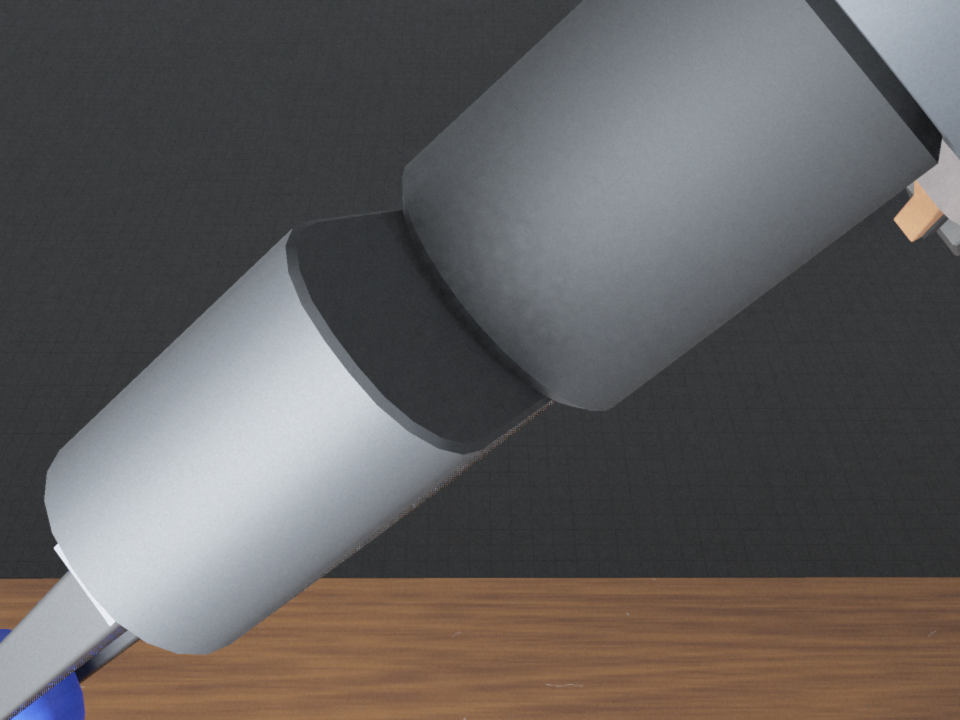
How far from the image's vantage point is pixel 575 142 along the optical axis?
179 millimetres

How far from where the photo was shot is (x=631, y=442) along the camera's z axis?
226.2cm

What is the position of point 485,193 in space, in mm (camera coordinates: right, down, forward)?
(1, -26, 186)

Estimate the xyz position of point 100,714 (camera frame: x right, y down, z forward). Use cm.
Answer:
(-23.0, 21.5, 71.6)

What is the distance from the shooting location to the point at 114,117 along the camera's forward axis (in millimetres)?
3340

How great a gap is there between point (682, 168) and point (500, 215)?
1.15 inches

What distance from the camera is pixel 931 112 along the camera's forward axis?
159 millimetres

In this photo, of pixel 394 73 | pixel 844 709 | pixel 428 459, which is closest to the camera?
pixel 428 459

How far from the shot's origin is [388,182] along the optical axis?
3.053 metres

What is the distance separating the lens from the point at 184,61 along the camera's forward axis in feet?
11.951

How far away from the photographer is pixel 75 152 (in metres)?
3.175

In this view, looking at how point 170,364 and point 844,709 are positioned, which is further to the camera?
point 844,709

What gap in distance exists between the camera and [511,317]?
18.7 centimetres

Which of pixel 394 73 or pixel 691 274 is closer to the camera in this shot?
pixel 691 274

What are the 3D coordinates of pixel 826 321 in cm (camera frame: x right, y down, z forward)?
(75.6, -8.4, 257.7)

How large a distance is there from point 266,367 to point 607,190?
0.057 m

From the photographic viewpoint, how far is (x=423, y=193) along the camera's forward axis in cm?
19.5

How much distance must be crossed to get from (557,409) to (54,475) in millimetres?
2168

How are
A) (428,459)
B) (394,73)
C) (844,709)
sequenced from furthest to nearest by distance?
(394,73) → (844,709) → (428,459)

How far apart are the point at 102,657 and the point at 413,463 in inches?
6.51

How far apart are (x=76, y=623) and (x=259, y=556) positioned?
60 mm

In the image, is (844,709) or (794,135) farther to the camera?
(844,709)

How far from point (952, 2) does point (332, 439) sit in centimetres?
9.9
